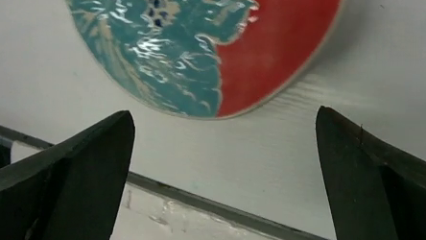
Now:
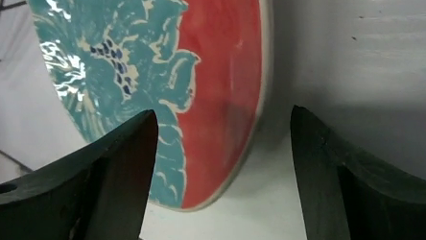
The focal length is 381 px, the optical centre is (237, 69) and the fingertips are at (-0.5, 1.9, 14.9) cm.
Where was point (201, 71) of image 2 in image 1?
[257, 15]
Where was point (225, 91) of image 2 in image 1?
[281, 32]
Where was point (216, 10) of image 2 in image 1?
out of view
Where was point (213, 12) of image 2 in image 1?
out of view
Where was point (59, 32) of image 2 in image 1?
out of view
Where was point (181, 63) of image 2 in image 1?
[235, 6]
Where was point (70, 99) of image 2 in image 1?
[85, 23]
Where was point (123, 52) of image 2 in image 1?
out of view
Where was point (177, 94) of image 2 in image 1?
[221, 30]
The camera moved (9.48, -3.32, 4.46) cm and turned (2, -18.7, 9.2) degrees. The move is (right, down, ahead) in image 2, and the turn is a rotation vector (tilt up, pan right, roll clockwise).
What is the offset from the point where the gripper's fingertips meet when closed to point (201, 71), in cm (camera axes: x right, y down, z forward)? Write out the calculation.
Match in image 1: (257, 15)
Lens distortion: small
Corrected for the turn = (257, 15) rotated by (-2, 18.7, -9.2) degrees = (379, 12)
Disparity in x = 379 - 201 = 178 px
Pixels from centre = 379 - 237 = 142 px
Depth = (focal length · move right - pixels from centre · move ahead) / disparity = (381 · 9.48 - 142 · 4.46) / 178 = (3611.88 - 633.32) / 178 = 2978.56 / 178 = 16.7 cm
Right of the camera = (x - centre x) · depth / focal length = (201 - 237) · 16.7 / 381 = -1.6 cm
Down from the camera = (y - centre y) · depth / focal length = (71 - 69) · 16.7 / 381 = 0.1 cm
From the fingertips = (right, down, depth) - fingertips = (-1.6, 0.1, 16.7) - (-0.5, 1.9, 14.9) = (-1.1, -1.8, 1.8) cm
Would closing now pinch that exact spot? no
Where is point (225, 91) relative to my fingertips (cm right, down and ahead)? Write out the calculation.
Match in image 1: (281, 32)
Lens distortion: small
Corrected for the turn = (281, 32) rotated by (-2, 18.7, -9.2) degrees = (410, 25)
Disparity in x = 410 - 225 = 185 px
Pixels from centre = 410 - 237 = 173 px
Depth = (focal length · move right - pixels from centre · move ahead) / disparity = (381 · 9.48 - 173 · 4.46) / 185 = (3611.88 - 771.58) / 185 = 2840.3 / 185 = 15.4 cm
Right of the camera = (x - centre x) · depth / focal length = (225 - 237) · 15.4 / 381 = -0.5 cm
Down from the camera = (y - centre y) · depth / focal length = (91 - 69) · 15.4 / 381 = 0.9 cm
From the fingertips = (right, down, depth) - fingertips = (-0.5, 0.9, 15.4) - (-0.5, 1.9, 14.9) = (0.0, -1.0, 0.5) cm
Would closing now pinch that exact spot? maybe
